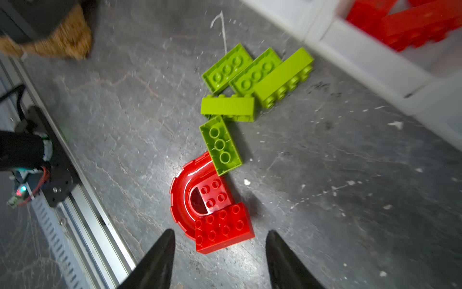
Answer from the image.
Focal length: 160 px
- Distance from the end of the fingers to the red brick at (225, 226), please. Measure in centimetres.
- approx. 8.3 cm
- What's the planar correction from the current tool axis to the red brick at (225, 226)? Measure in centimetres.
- 0.5 cm to the right, then 6.2 cm down
